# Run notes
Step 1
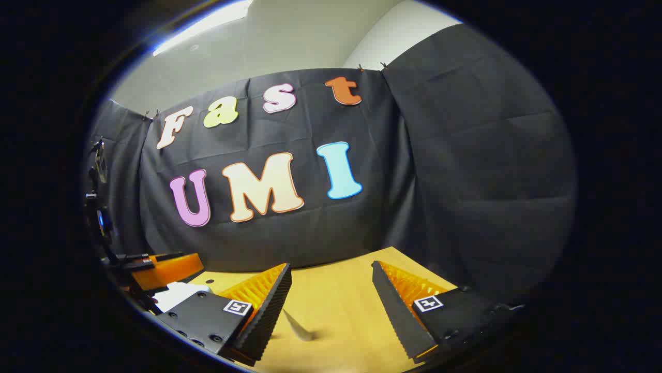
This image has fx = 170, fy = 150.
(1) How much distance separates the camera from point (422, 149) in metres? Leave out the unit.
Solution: 0.779
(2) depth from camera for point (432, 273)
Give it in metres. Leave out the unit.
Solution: 0.459
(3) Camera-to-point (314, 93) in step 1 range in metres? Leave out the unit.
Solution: 0.822
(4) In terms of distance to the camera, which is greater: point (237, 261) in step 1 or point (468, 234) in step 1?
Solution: point (237, 261) in step 1
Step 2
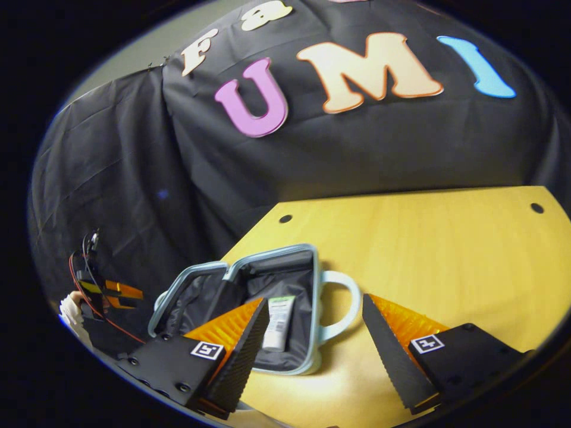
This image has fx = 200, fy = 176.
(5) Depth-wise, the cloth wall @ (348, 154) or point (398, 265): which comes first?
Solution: point (398, 265)
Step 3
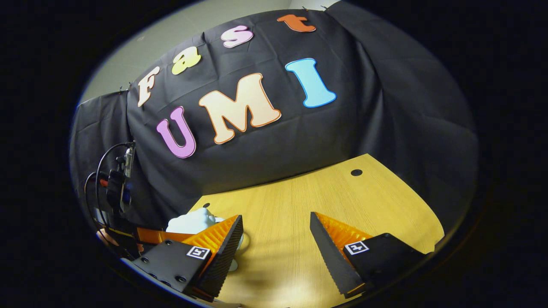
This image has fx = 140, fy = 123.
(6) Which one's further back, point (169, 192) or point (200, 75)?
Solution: point (169, 192)
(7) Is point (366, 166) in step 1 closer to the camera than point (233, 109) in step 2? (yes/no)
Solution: No
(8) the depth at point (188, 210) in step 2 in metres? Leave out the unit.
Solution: 0.903
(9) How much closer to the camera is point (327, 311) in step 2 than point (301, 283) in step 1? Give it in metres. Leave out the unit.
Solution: 0.293
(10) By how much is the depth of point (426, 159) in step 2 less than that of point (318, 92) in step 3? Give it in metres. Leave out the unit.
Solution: 0.135
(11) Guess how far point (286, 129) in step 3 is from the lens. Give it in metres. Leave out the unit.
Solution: 0.642
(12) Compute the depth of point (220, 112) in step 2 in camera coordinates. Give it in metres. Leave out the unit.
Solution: 0.644
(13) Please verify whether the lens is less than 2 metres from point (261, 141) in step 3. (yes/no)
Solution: Yes
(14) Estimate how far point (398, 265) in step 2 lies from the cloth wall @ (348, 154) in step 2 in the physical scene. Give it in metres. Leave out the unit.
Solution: 0.408
